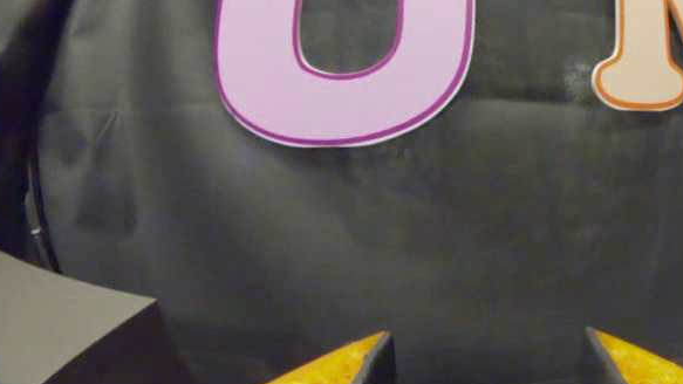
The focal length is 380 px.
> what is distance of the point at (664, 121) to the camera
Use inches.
10.1 in
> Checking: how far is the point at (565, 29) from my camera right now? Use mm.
256 mm
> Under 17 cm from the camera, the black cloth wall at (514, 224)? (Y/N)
N
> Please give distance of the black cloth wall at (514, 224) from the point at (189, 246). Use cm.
34.9 cm
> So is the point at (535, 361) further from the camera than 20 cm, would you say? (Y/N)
Y
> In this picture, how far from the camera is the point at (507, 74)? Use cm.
28.1 cm
